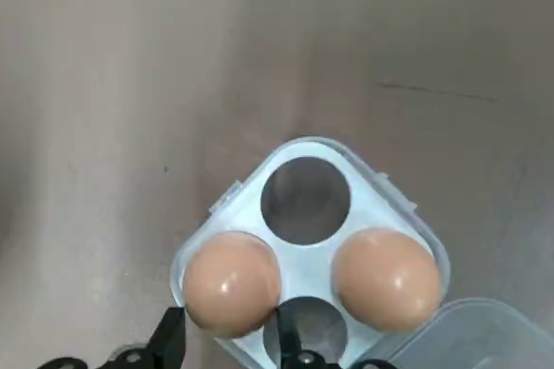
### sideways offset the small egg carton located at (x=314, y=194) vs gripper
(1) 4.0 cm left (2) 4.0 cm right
(2) 4.0 cm right

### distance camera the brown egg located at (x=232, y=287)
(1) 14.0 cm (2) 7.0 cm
(1) 14.0 cm

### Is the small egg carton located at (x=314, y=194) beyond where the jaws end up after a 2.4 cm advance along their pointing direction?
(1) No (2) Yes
(2) Yes

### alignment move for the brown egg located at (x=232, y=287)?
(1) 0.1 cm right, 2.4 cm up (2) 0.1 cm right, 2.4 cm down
(1) 0.1 cm right, 2.4 cm up

